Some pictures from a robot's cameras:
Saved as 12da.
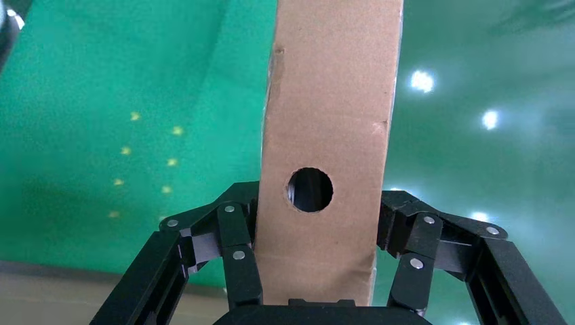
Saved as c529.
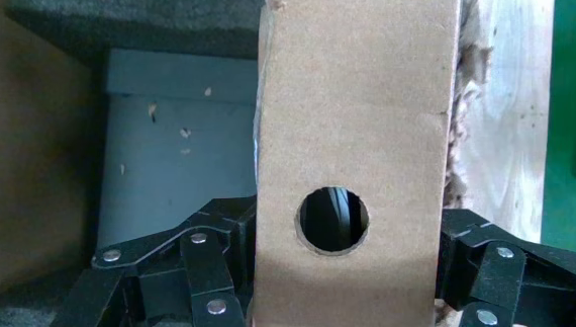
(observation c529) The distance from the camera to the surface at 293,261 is 4.6 in.
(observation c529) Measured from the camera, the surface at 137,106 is 15.5 in away.
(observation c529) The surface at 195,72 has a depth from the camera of 15.2 in.
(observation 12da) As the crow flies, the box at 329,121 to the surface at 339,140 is 0.3 in.
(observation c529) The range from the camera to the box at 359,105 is 4.5 in.
